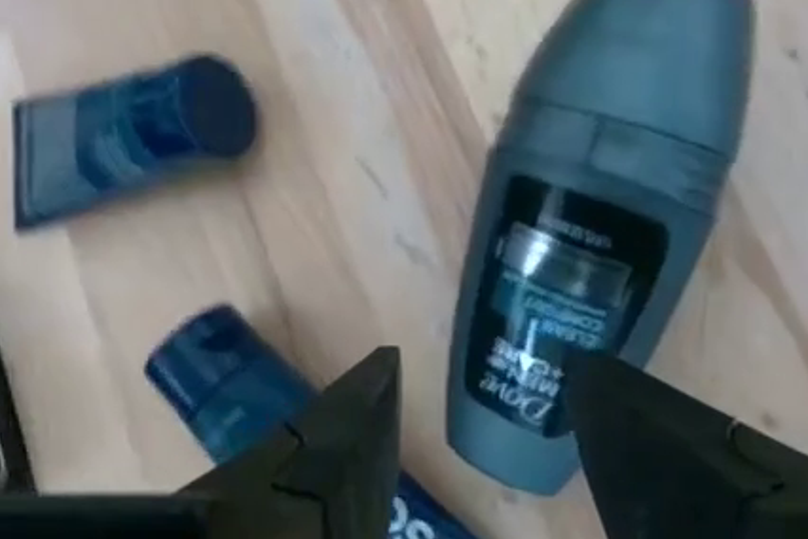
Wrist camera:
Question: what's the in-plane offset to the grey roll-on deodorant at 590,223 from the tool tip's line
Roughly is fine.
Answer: right 1 inch and up 1 inch

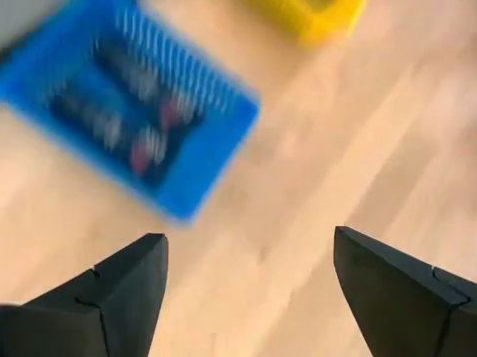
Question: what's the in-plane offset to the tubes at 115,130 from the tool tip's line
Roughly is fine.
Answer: left 4 inches and up 0 inches

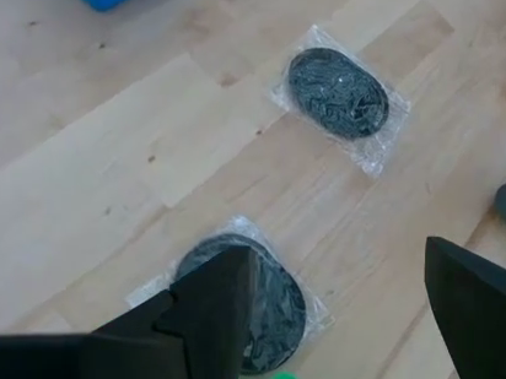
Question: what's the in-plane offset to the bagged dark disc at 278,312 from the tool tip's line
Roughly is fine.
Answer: left 1 inch and down 5 inches

